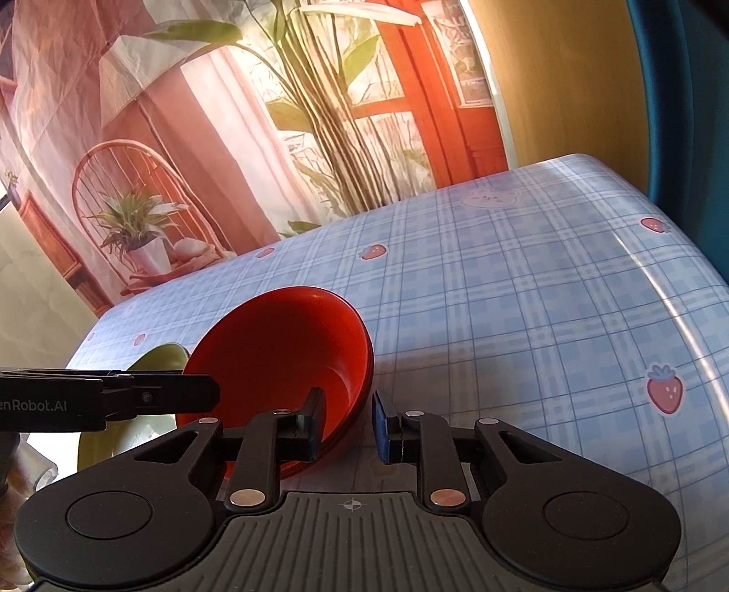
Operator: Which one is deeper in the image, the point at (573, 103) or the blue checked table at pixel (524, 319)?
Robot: point at (573, 103)
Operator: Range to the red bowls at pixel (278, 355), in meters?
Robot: 0.212
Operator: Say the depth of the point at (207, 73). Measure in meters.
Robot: 0.372
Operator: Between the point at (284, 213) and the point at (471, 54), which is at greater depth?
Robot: point at (284, 213)
